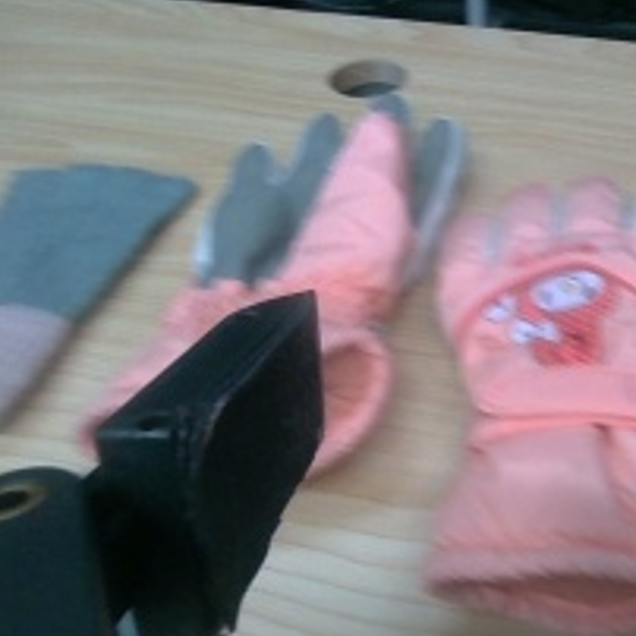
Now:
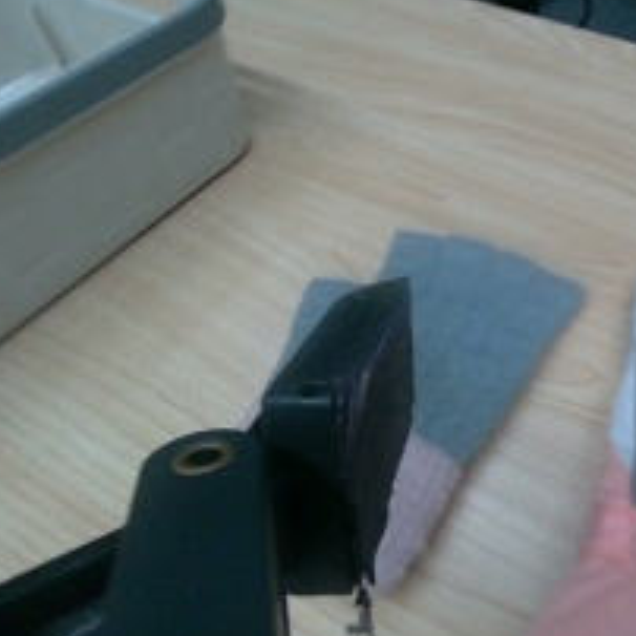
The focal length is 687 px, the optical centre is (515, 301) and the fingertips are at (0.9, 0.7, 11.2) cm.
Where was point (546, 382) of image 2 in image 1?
[159, 255]
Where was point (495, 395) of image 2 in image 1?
[101, 266]
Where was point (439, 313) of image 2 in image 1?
[53, 221]
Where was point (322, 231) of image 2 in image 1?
out of view
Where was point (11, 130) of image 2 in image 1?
out of view
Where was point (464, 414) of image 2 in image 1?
[71, 284]
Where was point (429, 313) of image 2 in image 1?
[44, 223]
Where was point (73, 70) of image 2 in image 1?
out of view
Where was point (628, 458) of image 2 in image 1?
[199, 268]
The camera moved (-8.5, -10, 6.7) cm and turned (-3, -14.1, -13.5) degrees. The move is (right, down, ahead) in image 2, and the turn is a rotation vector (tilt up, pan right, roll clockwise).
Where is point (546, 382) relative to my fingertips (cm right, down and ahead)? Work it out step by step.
In image 1: (159, 255)
Lens distortion: small
With the camera's turn undone = (159, 255) rotated by (3, 14.1, 13.5) degrees = (372, 168)
Parallax in y = 168 − 382 = -214 px
Pixels from centre = 168 − 301 = -133 px
Depth = (focal length × move down − pixels from centre × move ahead) ÷ parallax = (687 × (-10) − (-133) × 6.7) ÷ (-214) = (-6870 − (-891.1)) ÷ (-214) = -5978.9 ÷ (-214) = 27.9 cm
Right of the camera = (x − centre x) × depth ÷ focal length = (546 − 515) × 27.9 ÷ 687 = 1.3 cm
Down from the camera = (y − centre y) × depth ÷ focal length = (382 − 301) × 27.9 ÷ 687 = 3.3 cm
From the fingertips = (right, down, depth) − fingertips = (1.3, 3.3, 27.9) − (0.9, 0.7, 11.2) = (0.4, 2.6, 16.7) cm
Between the fingers? no
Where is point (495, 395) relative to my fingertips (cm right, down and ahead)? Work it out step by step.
In image 1: (101, 266)
Lens distortion: small
With the camera's turn undone = (101, 266) rotated by (3, 14.1, 13.5) degrees = (323, 167)
Parallax in y = 167 − 395 = -228 px
Pixels from centre = 167 − 301 = -134 px
Depth = (focal length × move down − pixels from centre × move ahead) ÷ parallax = (687 × (-10) − (-134) × 6.7) ÷ (-228) = (-6870 − (-897.8)) ÷ (-228) = -5972.2 ÷ (-228) = 26.2 cm
Right of the camera = (x − centre x) × depth ÷ focal length = (495 − 515) × 26.2 ÷ 687 = -0.8 cm
Down from the camera = (y − centre y) × depth ÷ focal length = (395 − 301) × 26.2 ÷ 687 = 3.6 cm
From the fingertips = (right, down, depth) − fingertips = (-0.8, 3.6, 26.2) − (0.9, 0.7, 11.2) = (-1.7, 2.9, 15.0) cm
Between the fingers? no
